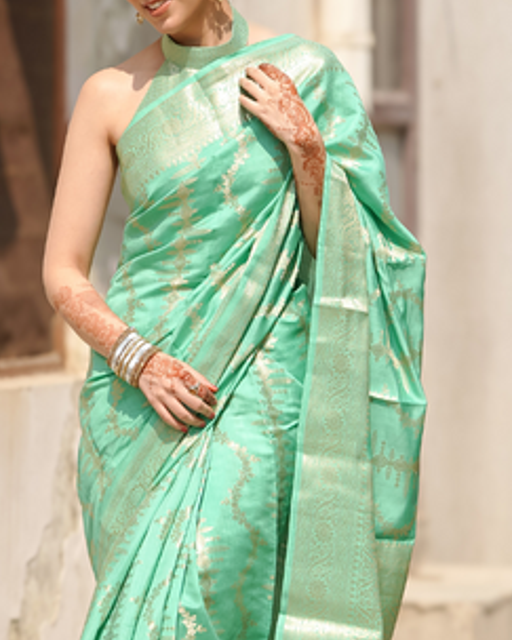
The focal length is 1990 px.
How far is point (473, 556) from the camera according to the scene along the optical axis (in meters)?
8.02

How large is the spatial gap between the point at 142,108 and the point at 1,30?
64.2 inches

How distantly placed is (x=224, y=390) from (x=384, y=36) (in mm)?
4183

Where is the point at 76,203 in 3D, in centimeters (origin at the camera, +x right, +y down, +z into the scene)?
(-33, -21, 362)

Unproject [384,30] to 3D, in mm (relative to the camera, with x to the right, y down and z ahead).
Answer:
(480, -1085, 7527)

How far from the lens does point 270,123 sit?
3.51 meters

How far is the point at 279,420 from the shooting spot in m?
3.58

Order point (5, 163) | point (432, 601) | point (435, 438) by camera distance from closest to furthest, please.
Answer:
point (5, 163), point (432, 601), point (435, 438)

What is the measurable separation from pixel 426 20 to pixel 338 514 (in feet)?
14.7

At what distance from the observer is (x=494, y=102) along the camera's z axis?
820 cm

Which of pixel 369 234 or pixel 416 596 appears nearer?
pixel 369 234

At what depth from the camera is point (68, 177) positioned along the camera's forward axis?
364 centimetres

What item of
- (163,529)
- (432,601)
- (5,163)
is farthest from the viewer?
(432,601)

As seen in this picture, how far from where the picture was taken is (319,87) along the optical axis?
3633mm

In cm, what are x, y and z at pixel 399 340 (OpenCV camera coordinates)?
(26, 4, 367)

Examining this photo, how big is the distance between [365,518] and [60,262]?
2.35 ft

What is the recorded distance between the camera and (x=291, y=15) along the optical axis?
6499 mm

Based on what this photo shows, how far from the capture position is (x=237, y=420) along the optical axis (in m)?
3.55

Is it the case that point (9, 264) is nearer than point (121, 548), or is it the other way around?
point (121, 548)

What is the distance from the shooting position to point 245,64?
11.8 ft

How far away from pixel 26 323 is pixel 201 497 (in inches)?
75.0

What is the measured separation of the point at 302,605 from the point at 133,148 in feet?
2.86
